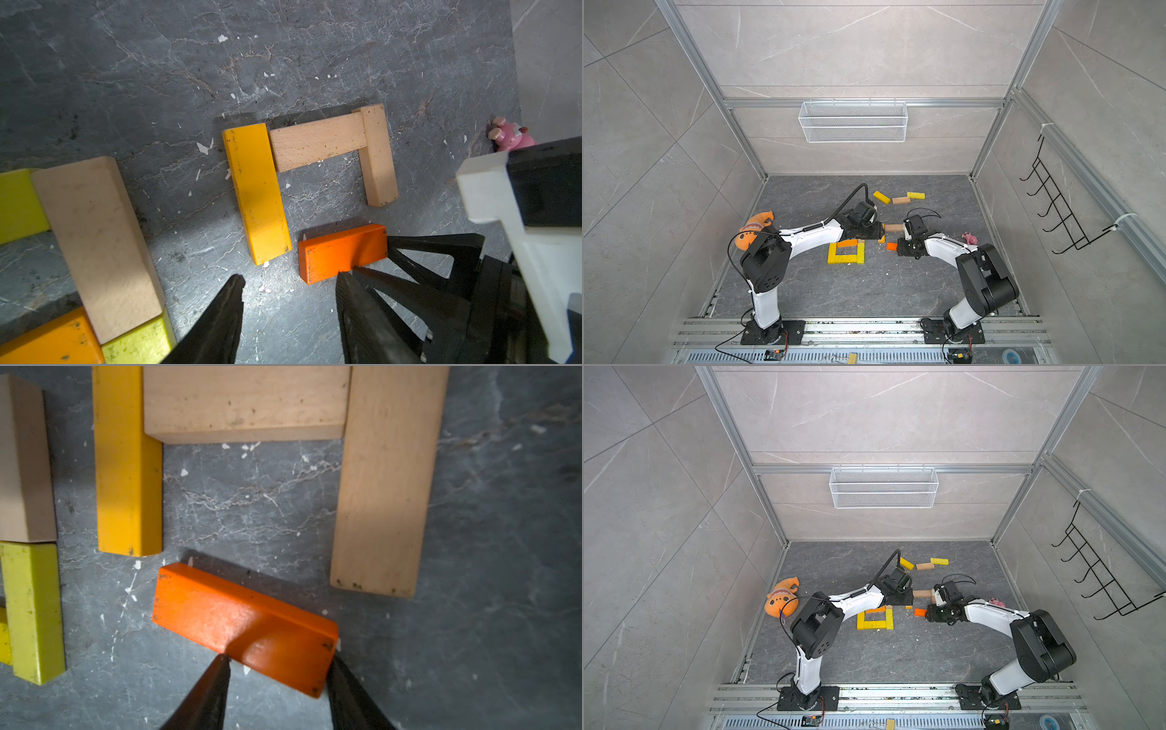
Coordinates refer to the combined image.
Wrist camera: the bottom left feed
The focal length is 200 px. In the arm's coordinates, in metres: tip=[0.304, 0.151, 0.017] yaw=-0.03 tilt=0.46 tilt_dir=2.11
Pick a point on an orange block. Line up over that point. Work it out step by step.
Orange block: pixel (239, 617)
Spot straight below the gripper: (281, 664)
Gap right in the image ≈ -0.018 m
Gap up in the image ≈ 0.021 m
Image right, in the arm's axes = (cos(yaw), sin(yaw)) = (cos(-0.03), sin(-0.03)) = (1.000, -0.030)
Image up, in the arm's axes = (-sin(yaw), cos(yaw)) = (0.030, 1.000)
Move = gap right × image right + gap up × image up = -0.018 × (1.000, -0.030) + 0.021 × (0.030, 1.000) = (-0.017, 0.022) m
New position = tip + move = (0.304, 0.151) + (-0.017, 0.022) = (0.287, 0.173) m
Distance to move = √((-0.017)² + 0.022²) = 0.028 m
Already lined up (within 0.02 m)? 0.028 ≥ 0.02, so no
